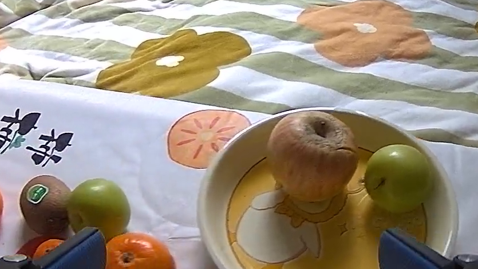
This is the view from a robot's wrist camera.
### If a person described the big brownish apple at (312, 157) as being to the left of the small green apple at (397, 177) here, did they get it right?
yes

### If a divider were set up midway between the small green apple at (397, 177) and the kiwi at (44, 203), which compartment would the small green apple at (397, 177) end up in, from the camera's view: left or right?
right

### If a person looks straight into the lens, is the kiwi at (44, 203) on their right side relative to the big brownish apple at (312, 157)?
yes

